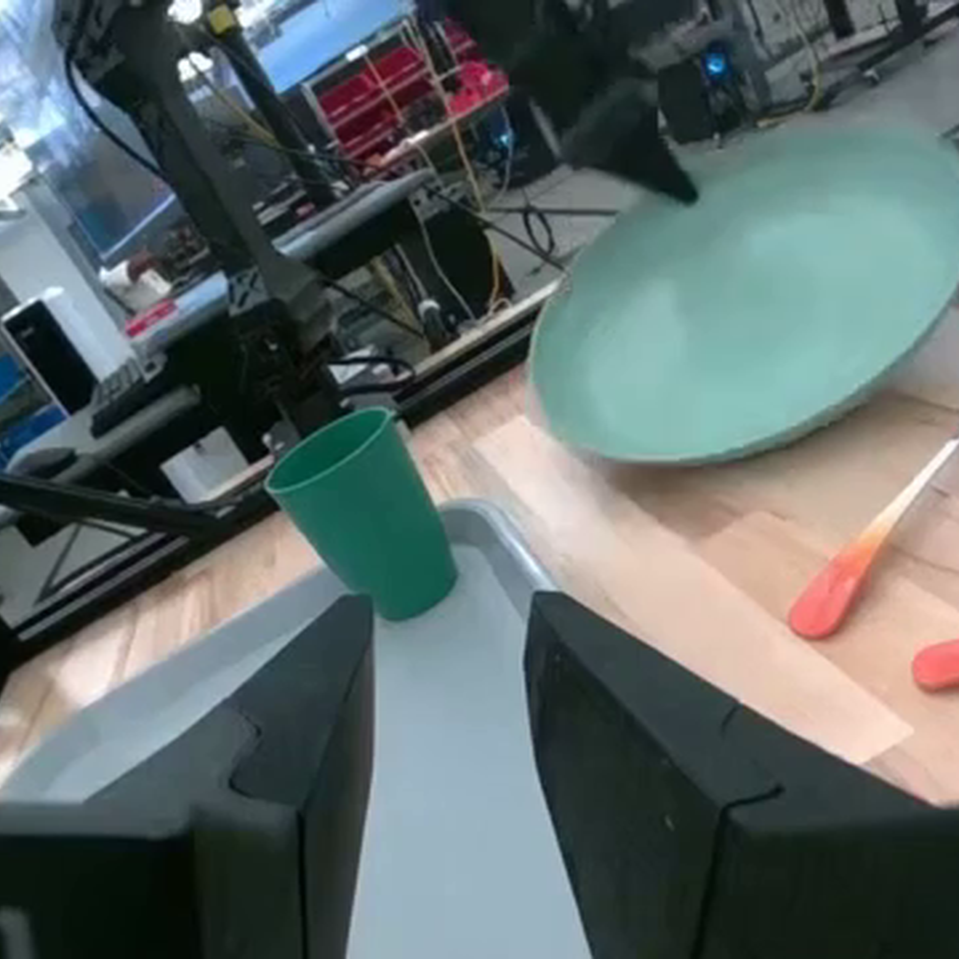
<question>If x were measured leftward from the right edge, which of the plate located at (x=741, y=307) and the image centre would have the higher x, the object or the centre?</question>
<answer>the centre</answer>
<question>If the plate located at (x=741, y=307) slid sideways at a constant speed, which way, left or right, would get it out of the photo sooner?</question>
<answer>right</answer>
